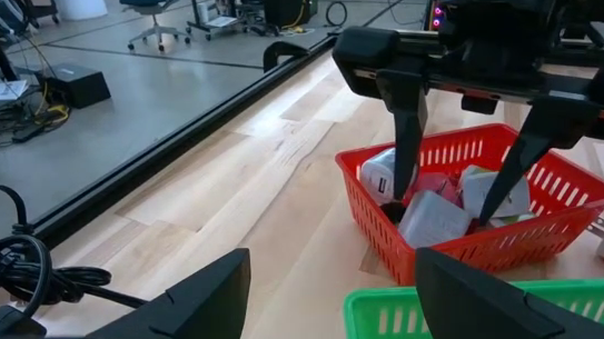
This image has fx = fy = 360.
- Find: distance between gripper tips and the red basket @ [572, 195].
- 8.9in
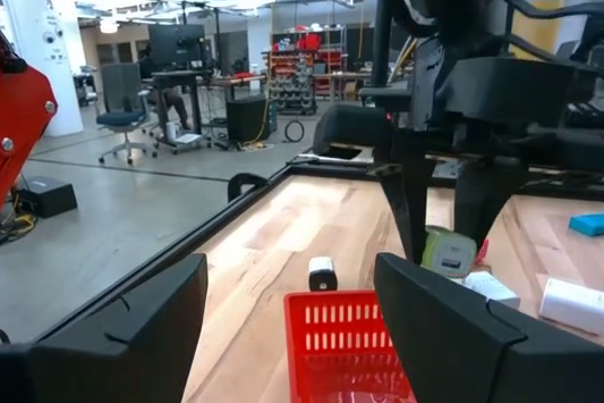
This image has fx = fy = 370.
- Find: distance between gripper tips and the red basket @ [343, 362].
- 9.0in
